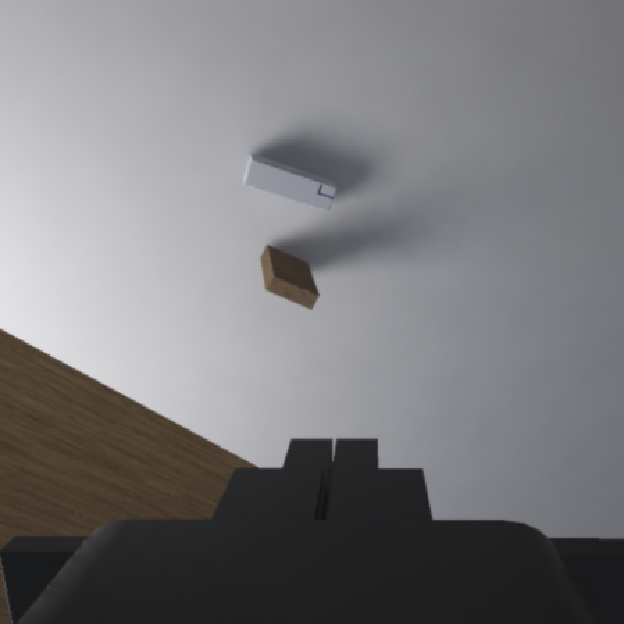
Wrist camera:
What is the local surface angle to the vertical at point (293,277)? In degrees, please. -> 1
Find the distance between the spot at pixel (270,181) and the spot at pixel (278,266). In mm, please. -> 72
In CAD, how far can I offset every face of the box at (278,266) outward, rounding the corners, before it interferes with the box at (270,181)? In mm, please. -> 53
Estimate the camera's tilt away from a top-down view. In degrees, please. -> 26
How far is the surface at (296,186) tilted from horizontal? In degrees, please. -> 0
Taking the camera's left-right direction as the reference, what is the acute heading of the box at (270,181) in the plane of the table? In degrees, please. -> 19
